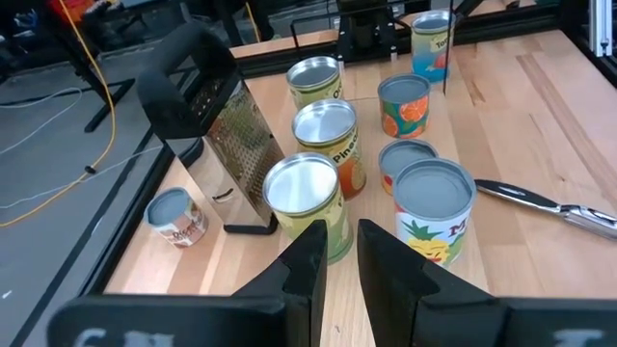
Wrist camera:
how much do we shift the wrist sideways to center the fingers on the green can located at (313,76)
Estimate: 0.8 centimeters left.
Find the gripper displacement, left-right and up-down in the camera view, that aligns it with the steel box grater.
Just 11.3 centimeters left and 1.1 centimeters up.
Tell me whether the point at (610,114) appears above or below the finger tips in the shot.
In the shot, the point at (610,114) is above the finger tips.
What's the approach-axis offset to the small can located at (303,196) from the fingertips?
About 14.7 centimeters.
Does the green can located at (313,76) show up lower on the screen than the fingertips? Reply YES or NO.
NO.
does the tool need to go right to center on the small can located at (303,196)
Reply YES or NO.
NO.
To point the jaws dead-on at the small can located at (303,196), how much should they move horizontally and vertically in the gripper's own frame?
Shift 1.7 centimeters left and 5.1 centimeters down.
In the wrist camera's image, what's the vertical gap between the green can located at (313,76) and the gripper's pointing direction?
Looks like 4.0 centimeters up.
